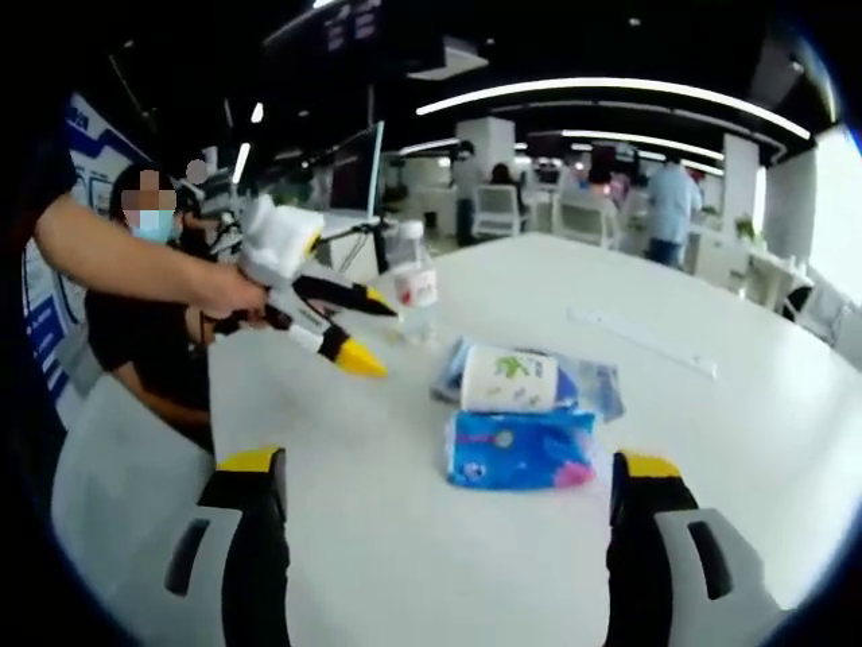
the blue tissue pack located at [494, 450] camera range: 24cm
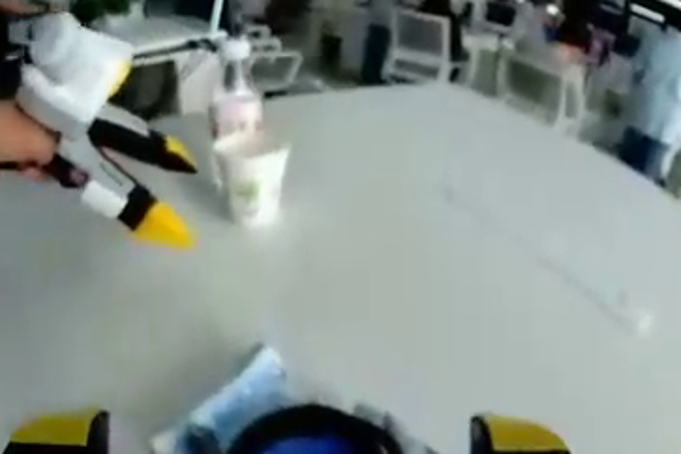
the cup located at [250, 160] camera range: 36cm
